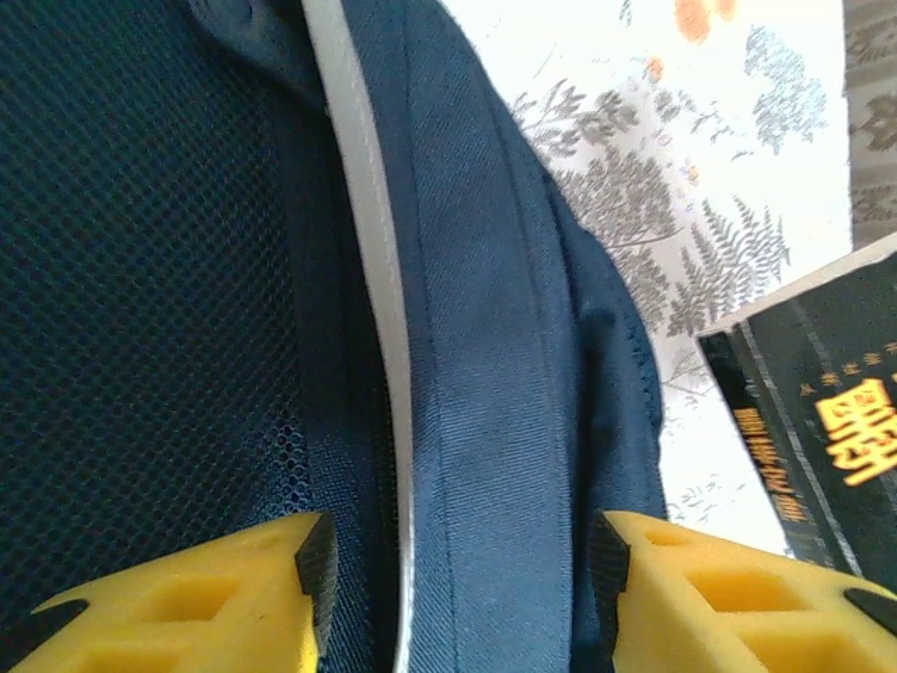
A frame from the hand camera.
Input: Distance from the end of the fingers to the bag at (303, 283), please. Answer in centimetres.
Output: 5.4
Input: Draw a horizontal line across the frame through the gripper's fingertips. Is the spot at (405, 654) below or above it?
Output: below
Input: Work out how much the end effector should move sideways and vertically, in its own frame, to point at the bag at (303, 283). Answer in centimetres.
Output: 3.0 to the left, 3.6 up
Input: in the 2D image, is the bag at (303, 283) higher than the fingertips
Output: yes
